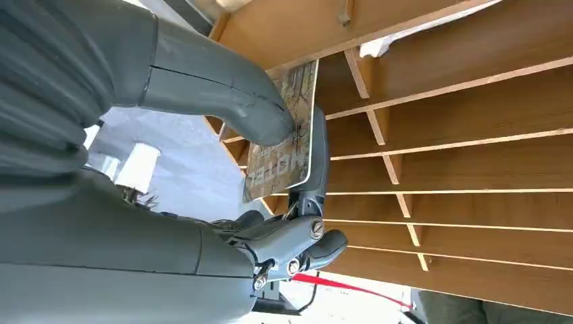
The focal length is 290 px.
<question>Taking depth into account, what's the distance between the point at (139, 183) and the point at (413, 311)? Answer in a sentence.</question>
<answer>The straight-line distance between the point at (139, 183) and the point at (413, 311) is 2.943 m.</answer>
